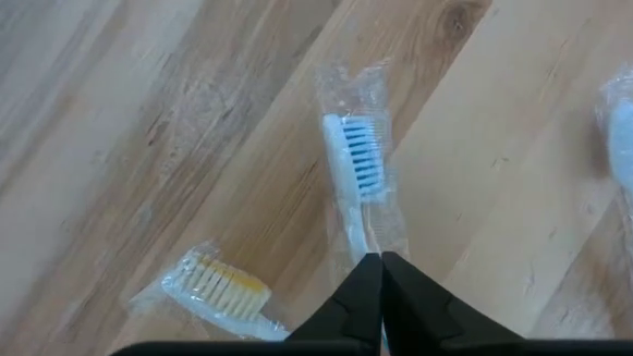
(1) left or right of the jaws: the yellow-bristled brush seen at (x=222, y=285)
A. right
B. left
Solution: B
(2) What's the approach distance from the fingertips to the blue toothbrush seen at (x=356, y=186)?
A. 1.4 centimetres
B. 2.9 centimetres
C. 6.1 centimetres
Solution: A
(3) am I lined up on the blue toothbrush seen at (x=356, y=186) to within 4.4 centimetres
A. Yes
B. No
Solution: A
